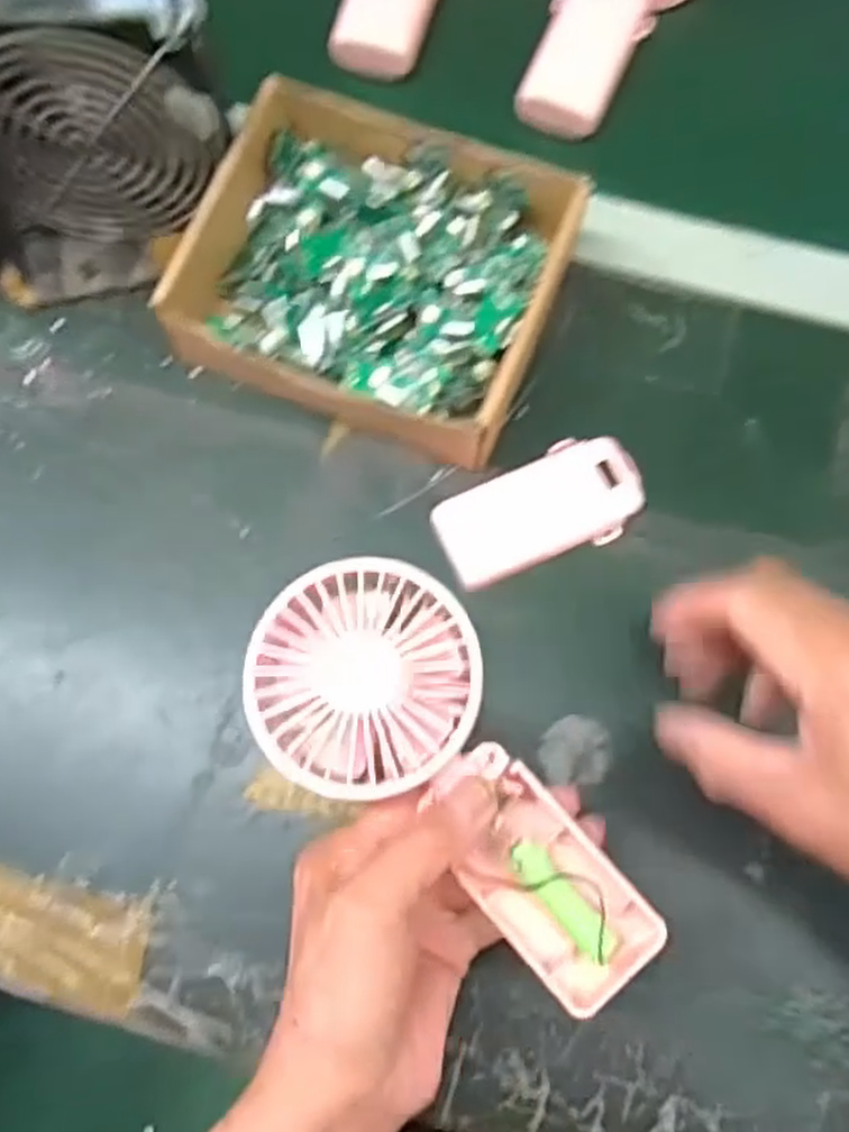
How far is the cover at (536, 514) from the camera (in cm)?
41.1
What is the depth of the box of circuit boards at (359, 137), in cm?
41.7
